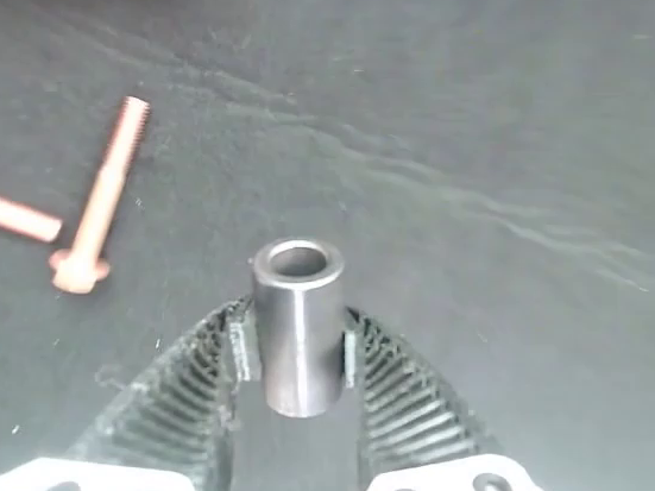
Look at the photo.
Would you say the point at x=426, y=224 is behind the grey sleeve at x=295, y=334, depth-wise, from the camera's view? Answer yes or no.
Yes.
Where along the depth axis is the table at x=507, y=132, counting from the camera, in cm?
The camera is 22.2 centimetres from the table at x=507, y=132.
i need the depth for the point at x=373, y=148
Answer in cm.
Looks like 21.7 centimetres.
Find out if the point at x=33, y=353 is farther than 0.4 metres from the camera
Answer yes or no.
No.
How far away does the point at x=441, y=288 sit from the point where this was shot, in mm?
The depth is 239 millimetres.
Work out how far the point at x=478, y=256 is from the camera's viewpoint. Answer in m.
Its depth is about 0.237 metres.
